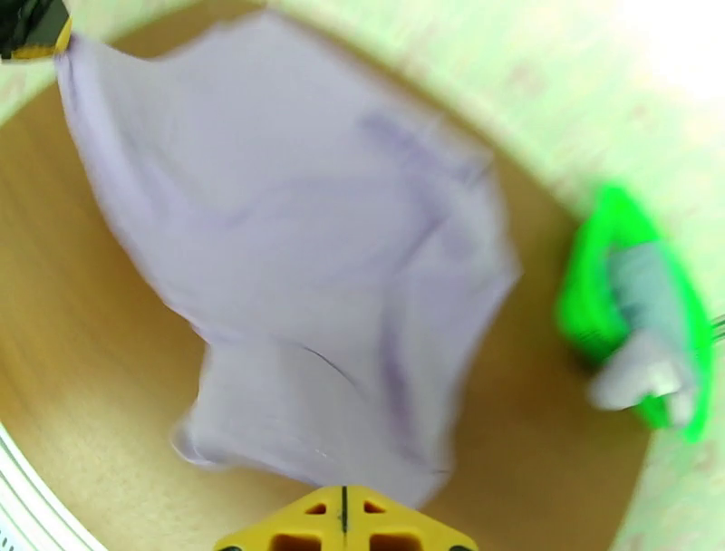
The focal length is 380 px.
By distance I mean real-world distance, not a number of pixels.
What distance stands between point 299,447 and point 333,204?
24.1cm

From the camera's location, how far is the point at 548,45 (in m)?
0.376

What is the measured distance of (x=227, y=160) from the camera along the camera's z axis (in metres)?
0.374

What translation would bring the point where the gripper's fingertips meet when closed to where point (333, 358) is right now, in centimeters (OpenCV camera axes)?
(-2.1, 0.2, 25.0)

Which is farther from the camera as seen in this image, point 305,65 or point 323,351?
point 305,65

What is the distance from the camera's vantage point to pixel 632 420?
16.79 inches

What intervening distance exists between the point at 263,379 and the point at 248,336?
0.039 metres

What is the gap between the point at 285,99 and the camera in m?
0.422

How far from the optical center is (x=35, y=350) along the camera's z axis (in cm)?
25.8

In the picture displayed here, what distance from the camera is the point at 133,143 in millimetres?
350

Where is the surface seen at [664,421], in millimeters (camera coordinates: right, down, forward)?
(478, 186, 403)

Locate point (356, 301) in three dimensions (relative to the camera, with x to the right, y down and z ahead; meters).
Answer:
(0.002, 0.001, 0.363)

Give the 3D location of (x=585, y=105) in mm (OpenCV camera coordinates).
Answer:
(334, -281, 410)

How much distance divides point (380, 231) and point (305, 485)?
0.846 ft

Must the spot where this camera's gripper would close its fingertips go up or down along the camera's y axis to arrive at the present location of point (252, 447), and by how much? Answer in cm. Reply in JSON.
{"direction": "down", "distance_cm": 7.4}

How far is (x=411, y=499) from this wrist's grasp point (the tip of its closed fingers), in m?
0.269

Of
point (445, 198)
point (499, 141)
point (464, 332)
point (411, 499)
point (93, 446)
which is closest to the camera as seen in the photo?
point (93, 446)

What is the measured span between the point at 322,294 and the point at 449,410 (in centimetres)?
16.7

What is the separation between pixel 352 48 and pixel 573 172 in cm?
40.1

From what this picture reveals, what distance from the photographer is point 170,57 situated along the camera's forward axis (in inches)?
15.88

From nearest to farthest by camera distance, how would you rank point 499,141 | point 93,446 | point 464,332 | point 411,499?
1. point 93,446
2. point 411,499
3. point 464,332
4. point 499,141

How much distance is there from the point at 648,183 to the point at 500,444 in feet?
1.470

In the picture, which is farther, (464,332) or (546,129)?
(546,129)

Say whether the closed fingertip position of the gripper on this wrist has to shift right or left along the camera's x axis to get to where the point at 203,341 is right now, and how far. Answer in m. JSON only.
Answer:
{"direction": "left", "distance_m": 0.133}

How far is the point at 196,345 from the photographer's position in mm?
309

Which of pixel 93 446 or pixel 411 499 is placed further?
pixel 411 499

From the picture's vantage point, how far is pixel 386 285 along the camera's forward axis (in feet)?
1.237
